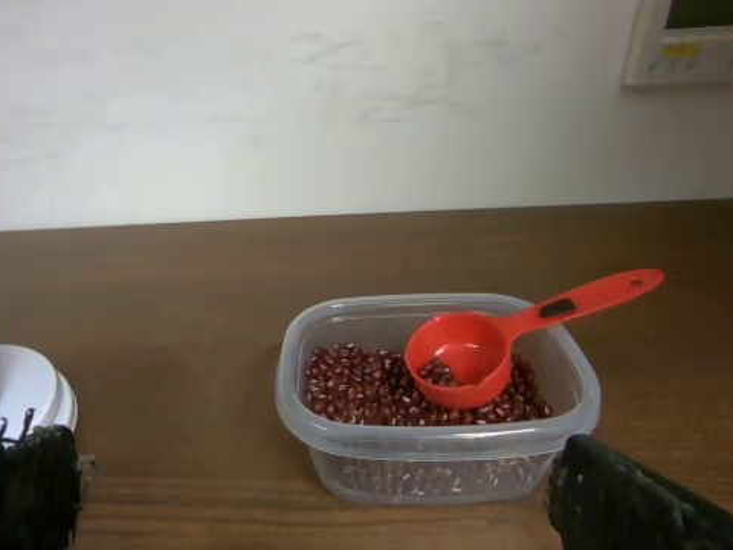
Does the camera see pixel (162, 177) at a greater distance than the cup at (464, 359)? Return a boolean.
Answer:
True
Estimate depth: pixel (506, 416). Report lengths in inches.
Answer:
10.7
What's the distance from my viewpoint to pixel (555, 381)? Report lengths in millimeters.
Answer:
282
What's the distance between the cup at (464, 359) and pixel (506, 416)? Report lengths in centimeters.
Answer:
4.5
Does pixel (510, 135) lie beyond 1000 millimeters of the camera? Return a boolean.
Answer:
False
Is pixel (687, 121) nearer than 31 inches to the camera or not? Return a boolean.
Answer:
True
